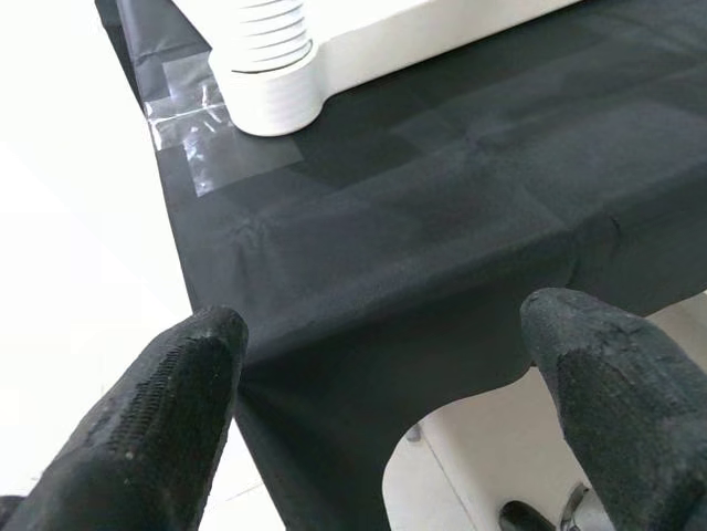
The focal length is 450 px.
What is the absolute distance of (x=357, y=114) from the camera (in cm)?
28.2

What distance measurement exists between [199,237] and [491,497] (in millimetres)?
745

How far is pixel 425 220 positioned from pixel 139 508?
0.189 m

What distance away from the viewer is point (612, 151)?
0.795 ft

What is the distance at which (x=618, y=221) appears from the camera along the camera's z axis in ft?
0.727

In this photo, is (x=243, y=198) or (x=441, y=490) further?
(x=441, y=490)

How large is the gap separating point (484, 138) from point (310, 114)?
0.105 m

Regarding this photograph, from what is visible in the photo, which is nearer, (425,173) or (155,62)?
(425,173)

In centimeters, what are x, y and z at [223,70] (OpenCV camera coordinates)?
(-7.6, -11.1, 25.2)

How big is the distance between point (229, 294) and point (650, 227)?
213 millimetres

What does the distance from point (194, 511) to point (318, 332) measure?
12.9 centimetres

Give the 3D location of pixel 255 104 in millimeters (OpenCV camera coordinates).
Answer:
(-59, -92, 254)

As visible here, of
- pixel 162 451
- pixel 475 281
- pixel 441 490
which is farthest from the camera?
pixel 441 490

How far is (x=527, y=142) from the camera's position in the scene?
0.253m

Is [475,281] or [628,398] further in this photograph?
[475,281]

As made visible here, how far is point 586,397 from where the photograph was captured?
75 mm

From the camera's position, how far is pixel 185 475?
0.221 ft

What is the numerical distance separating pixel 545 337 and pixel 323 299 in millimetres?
127

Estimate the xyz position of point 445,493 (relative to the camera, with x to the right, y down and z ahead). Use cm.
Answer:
(15.2, 39.7, 78.2)

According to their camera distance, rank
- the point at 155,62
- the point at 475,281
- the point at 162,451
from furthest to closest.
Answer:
the point at 155,62 → the point at 475,281 → the point at 162,451

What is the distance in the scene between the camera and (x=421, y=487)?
792 mm

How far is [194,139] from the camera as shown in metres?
0.283

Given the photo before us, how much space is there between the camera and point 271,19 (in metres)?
0.221
